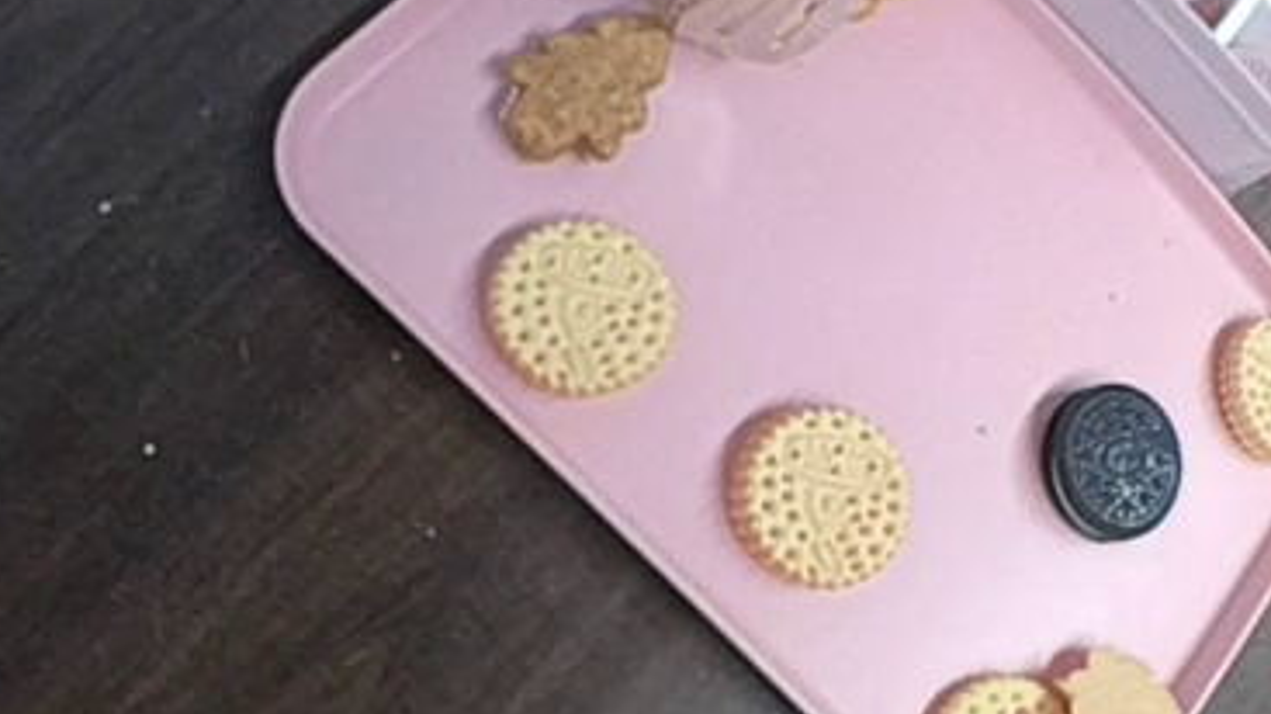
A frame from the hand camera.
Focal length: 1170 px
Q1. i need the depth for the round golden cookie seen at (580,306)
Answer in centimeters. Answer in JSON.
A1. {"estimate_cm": 29.5}

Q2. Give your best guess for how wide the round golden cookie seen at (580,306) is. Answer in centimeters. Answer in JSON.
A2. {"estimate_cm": 4.9}

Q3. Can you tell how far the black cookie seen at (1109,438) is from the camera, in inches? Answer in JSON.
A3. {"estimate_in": 12.1}

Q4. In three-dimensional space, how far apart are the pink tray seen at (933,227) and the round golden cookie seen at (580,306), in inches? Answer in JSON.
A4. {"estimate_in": 4.4}

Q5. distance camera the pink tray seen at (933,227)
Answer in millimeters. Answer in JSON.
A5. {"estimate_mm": 320}

